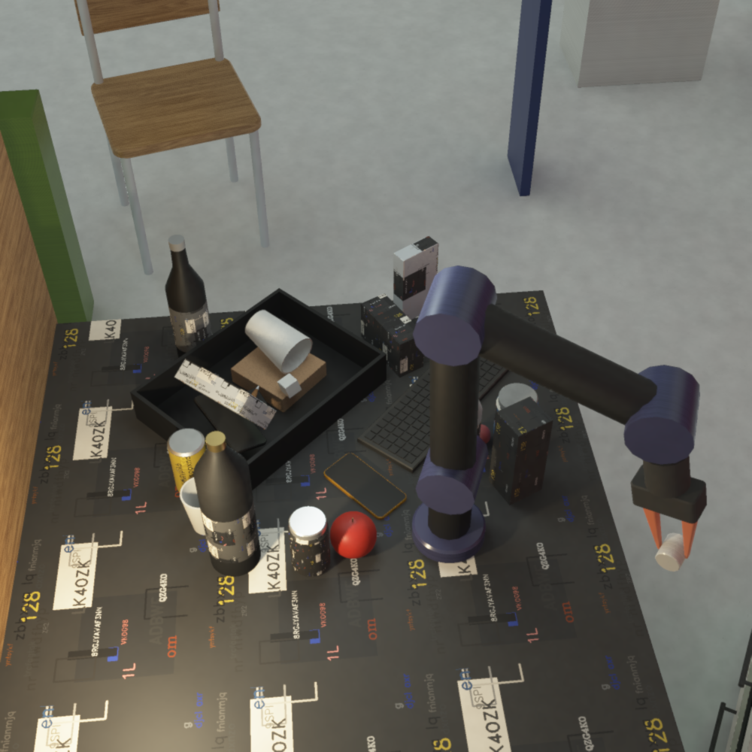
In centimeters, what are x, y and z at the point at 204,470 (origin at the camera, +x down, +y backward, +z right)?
(14.7, -168.2, -26.8)

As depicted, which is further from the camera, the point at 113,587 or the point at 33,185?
the point at 33,185

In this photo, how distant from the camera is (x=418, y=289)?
2.254 meters

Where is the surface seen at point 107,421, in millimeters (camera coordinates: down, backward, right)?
(89, -2104, -525)

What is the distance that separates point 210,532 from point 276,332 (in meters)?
0.472

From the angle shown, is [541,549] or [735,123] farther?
[735,123]

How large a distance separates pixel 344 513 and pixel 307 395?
13.95 inches

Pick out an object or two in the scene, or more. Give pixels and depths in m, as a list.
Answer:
- phone [231, 425]: 2.005 m
- bottle [227, 507]: 1.715 m

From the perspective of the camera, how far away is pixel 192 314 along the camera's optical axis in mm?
2107

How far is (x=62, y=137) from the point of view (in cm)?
391.5

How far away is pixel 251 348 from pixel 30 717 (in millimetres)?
862

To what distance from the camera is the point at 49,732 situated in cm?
165.6

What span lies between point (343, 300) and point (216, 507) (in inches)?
64.45

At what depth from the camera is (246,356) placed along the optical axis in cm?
222.4

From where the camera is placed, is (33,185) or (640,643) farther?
(33,185)

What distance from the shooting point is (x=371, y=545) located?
1.845m

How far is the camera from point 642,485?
1665mm

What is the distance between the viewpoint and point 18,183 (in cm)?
279.4
